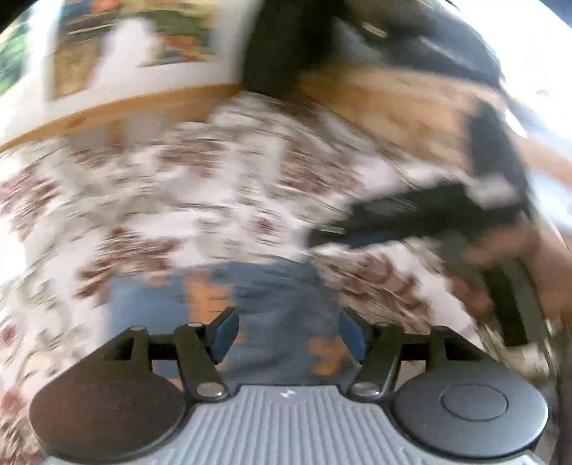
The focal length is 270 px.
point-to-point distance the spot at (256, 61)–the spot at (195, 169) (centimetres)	32
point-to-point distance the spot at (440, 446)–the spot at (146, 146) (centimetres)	68
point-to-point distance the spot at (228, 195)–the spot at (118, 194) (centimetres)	20
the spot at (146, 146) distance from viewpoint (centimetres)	53
